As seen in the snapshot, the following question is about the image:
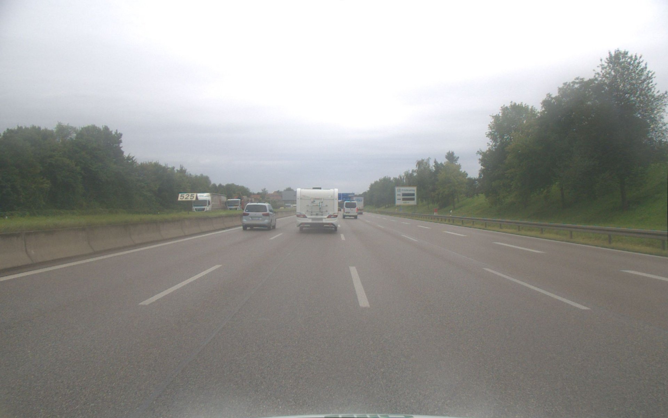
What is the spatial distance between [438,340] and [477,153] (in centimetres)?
6736

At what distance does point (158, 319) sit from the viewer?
7.59 meters

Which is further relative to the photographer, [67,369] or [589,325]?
[589,325]

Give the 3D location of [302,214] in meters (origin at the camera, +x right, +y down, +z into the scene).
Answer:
(-2.11, 0.46, 31.76)

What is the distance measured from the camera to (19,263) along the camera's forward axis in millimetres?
12922

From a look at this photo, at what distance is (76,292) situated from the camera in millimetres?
9775

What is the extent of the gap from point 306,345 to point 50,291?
19.7 ft

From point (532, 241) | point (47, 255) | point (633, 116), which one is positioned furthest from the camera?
point (633, 116)

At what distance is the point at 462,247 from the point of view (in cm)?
2231

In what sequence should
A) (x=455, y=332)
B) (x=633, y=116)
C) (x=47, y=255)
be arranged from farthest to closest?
(x=633, y=116), (x=47, y=255), (x=455, y=332)

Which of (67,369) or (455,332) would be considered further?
(455,332)

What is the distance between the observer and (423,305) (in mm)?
8817

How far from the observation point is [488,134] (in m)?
71.4

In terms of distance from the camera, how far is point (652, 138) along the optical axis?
43925mm

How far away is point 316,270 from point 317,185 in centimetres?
2178

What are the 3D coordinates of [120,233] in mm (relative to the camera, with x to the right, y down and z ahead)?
(-7652, 928, 19672)

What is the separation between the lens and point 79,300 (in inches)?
352

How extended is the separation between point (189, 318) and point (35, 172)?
73.0 m

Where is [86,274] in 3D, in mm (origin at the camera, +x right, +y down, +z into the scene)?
(-5514, 1432, 12251)

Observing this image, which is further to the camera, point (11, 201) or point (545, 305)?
point (11, 201)

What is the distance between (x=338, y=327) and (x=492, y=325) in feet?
6.74

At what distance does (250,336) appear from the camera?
6.64 m

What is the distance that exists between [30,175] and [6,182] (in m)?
4.11
